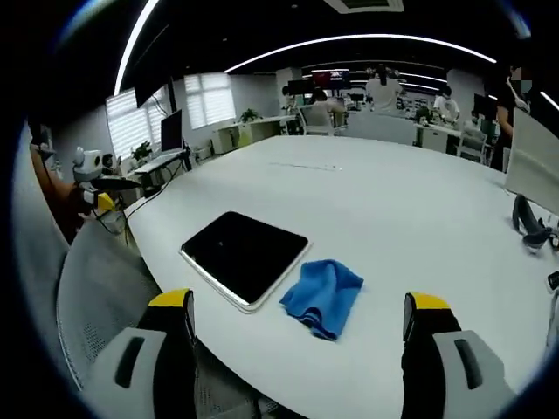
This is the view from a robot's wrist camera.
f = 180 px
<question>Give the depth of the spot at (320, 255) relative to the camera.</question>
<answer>11.5 inches</answer>
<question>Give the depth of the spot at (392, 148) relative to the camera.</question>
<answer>31.4 inches</answer>
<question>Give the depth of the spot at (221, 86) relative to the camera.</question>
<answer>156.9 inches</answer>
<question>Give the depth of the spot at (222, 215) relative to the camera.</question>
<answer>16.7 inches</answer>
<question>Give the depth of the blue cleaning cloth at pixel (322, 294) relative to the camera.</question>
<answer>8.0 inches</answer>
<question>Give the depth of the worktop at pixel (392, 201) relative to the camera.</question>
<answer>15.8 inches</answer>
